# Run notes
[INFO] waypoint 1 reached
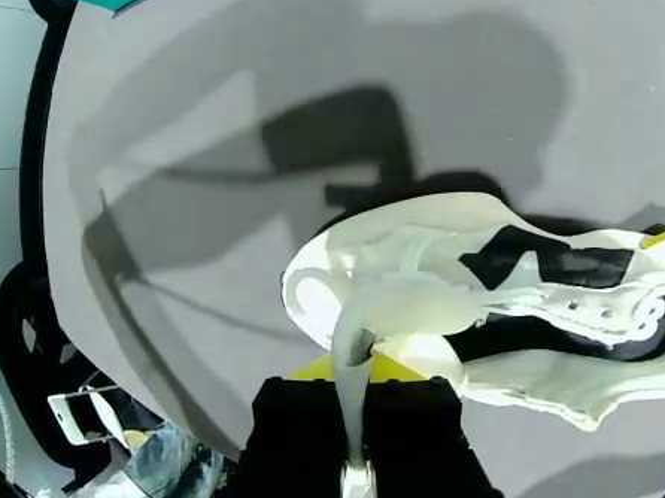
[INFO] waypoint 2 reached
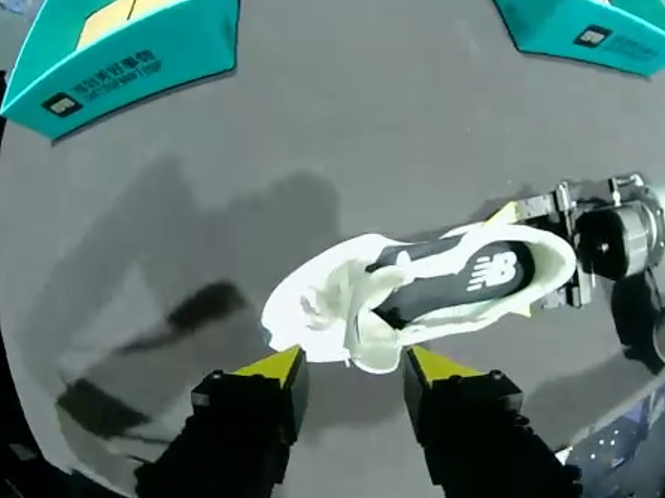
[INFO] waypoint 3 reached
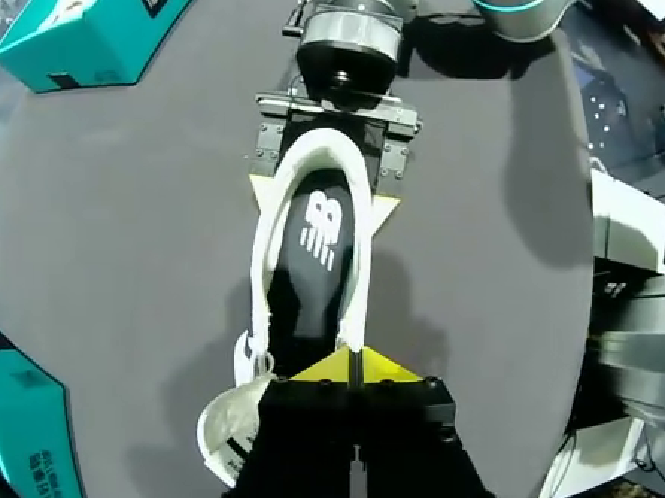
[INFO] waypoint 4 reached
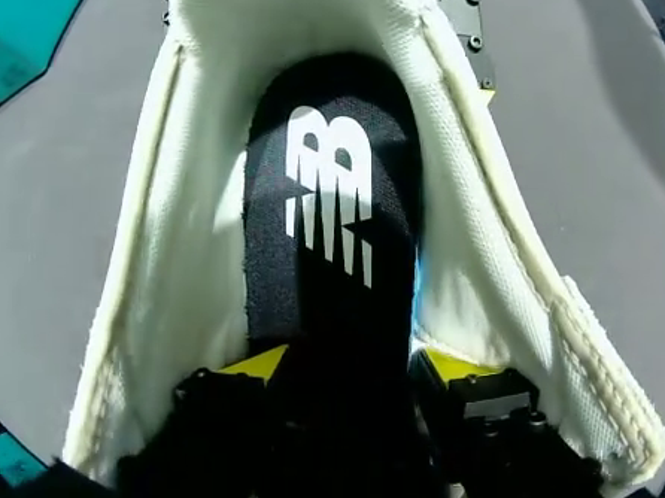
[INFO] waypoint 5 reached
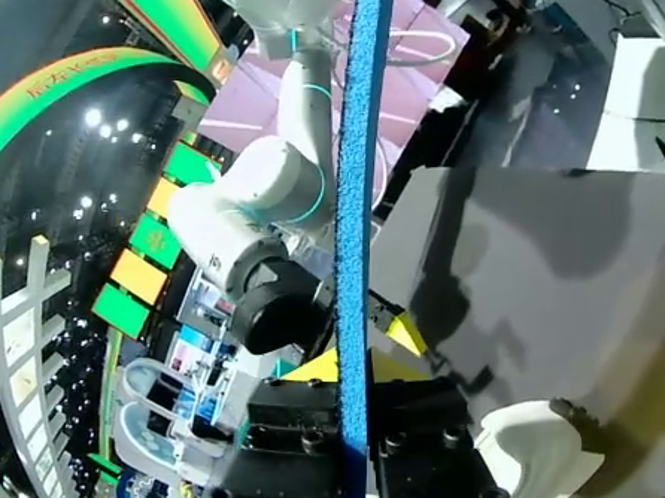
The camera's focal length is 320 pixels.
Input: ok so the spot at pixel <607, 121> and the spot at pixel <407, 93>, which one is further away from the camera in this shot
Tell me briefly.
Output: The spot at pixel <407, 93> is more distant.
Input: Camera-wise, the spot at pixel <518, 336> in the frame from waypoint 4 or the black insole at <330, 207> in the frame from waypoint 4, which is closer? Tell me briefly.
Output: Pretty sure it's the spot at pixel <518, 336> in the frame from waypoint 4.
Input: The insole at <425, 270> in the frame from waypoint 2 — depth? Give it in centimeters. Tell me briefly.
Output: The depth is 24.9 cm.
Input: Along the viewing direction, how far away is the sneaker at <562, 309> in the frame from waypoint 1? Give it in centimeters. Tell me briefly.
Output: 11.4 cm.
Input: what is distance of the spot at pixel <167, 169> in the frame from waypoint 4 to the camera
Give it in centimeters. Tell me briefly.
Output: 6.4 cm or so.
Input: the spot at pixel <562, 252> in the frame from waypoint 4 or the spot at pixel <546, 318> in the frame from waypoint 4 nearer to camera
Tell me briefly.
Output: The spot at pixel <546, 318> in the frame from waypoint 4 is in front.
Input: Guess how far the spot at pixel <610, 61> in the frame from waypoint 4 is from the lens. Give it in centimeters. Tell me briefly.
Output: Its depth is about 12.9 cm.
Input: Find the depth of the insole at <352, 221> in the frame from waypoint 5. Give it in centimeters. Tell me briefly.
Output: Roughly 7.2 cm.
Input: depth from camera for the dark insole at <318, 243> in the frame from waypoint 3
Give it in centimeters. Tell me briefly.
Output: Around 24.6 cm.
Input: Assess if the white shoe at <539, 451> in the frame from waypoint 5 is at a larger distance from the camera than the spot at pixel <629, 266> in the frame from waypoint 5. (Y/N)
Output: N
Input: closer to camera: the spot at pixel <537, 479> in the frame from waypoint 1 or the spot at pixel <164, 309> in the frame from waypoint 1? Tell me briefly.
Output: The spot at pixel <537, 479> in the frame from waypoint 1 is nearer.
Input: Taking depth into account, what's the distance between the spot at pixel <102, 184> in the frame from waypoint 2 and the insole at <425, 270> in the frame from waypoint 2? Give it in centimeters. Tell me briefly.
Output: That's roughly 43.3 cm.
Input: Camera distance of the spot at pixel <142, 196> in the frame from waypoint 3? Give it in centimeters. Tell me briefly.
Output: It's about 29.6 cm away.
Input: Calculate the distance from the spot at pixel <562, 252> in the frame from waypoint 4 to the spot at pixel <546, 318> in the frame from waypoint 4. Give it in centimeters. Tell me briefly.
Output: It's about 10.2 cm.
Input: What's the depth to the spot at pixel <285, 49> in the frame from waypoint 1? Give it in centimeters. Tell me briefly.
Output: Approximately 21.7 cm.
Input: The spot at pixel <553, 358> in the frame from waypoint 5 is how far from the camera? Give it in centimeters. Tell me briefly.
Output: About 25.4 cm from the camera.
